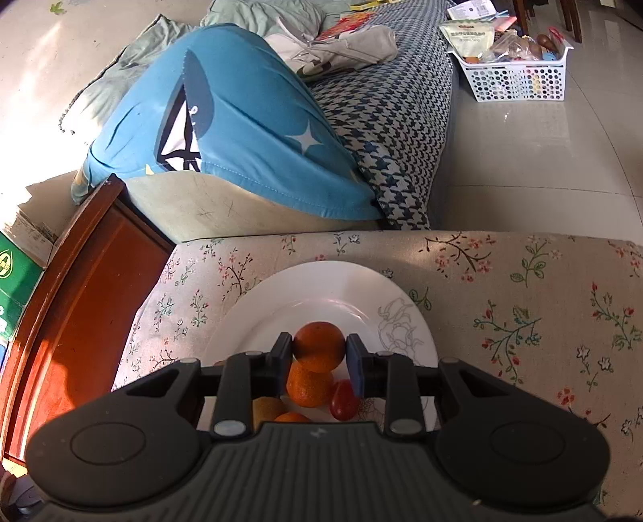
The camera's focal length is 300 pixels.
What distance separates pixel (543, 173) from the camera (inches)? Approximately 22.6 in
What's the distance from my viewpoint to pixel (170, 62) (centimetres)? Approximately 16.7 cm
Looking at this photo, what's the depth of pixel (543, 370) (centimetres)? Approximately 13.2 cm
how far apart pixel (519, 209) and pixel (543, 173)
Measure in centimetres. Approximately 15.1 cm
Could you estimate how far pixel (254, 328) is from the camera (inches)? Approximately 9.9 in
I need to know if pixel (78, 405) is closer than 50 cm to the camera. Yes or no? Yes
